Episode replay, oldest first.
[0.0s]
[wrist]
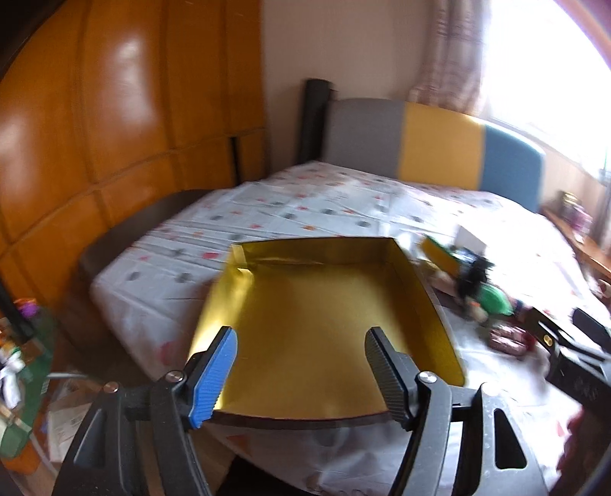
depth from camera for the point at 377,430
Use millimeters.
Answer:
About 187 mm.
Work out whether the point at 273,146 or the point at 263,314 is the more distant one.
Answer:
The point at 273,146.
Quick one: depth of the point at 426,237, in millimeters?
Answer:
About 357 mm.
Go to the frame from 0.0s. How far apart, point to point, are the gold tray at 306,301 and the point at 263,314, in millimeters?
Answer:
About 64 mm.
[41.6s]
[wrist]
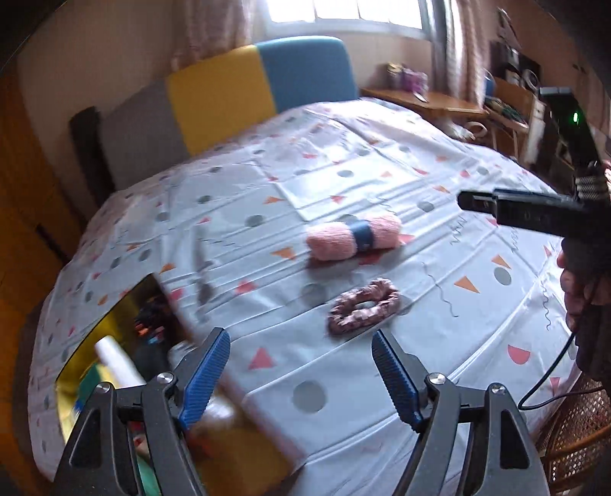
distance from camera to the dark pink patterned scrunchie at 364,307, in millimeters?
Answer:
About 235 mm.
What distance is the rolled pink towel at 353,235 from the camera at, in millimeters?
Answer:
About 273 mm.
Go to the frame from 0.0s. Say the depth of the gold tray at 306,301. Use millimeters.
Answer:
About 340 mm.
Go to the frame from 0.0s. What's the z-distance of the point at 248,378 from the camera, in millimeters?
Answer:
About 245 mm.
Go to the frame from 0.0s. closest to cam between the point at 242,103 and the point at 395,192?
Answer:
The point at 395,192.
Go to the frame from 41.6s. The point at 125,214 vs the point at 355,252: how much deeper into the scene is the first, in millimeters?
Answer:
About 203 mm.
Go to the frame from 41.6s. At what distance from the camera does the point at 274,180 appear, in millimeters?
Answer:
About 460 mm.
